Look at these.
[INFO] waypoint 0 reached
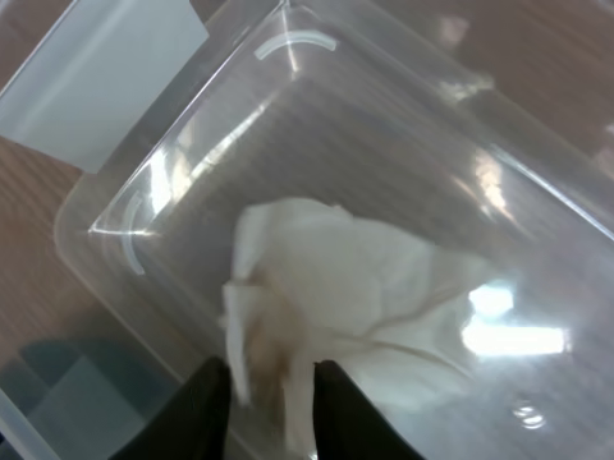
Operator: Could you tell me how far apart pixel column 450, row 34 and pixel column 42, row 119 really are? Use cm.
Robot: 17.7 cm
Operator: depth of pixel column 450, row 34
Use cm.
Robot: 19.6 cm
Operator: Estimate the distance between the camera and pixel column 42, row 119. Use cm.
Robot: 13.9 cm
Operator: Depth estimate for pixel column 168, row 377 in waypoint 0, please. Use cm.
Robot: 19.7 cm
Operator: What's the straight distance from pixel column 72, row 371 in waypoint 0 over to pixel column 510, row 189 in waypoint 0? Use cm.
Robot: 22.8 cm
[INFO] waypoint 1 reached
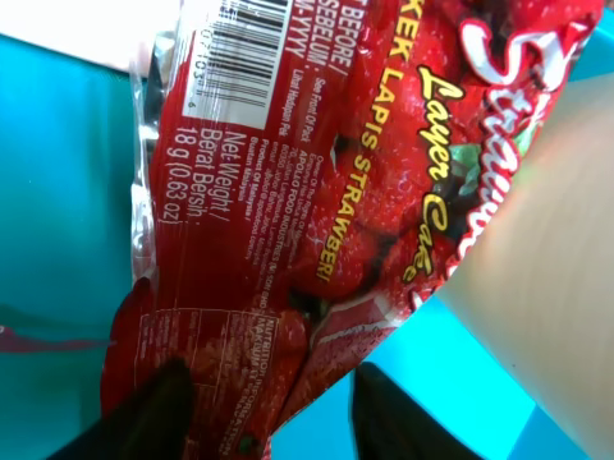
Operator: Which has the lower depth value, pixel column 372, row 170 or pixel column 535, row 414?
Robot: Pixel column 372, row 170
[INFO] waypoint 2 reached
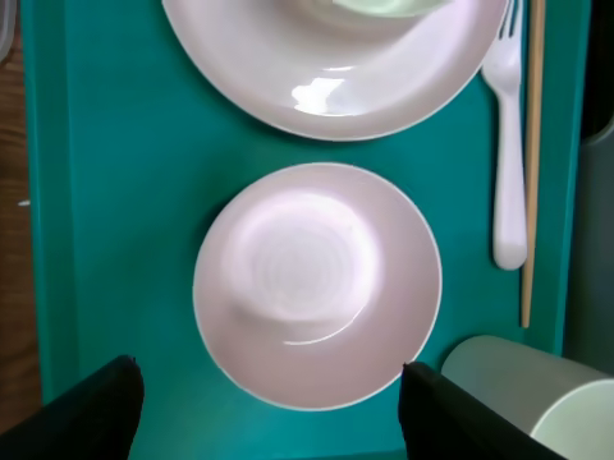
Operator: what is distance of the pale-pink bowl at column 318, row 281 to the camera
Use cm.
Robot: 24.1 cm
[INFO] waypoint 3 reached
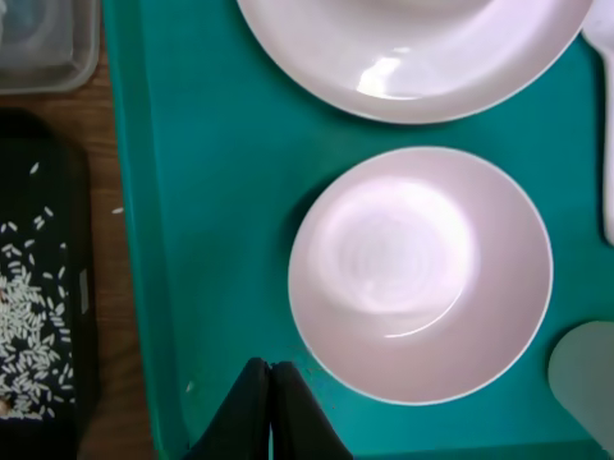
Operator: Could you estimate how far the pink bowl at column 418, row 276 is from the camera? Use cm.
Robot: 23.6 cm
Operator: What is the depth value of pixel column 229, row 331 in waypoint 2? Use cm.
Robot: 21.2 cm
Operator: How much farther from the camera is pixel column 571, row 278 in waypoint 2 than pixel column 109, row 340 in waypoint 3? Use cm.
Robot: 3.6 cm
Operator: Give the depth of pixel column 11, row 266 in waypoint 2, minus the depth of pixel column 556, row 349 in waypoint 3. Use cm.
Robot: -3.4 cm
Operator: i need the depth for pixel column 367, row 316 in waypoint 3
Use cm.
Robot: 23.6 cm
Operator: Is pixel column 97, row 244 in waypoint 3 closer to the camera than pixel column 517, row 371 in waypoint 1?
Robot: No
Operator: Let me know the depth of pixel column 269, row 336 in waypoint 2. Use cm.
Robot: 23.4 cm
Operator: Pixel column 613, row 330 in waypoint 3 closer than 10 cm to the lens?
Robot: No
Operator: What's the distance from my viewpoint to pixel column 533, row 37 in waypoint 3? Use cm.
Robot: 22.1 cm
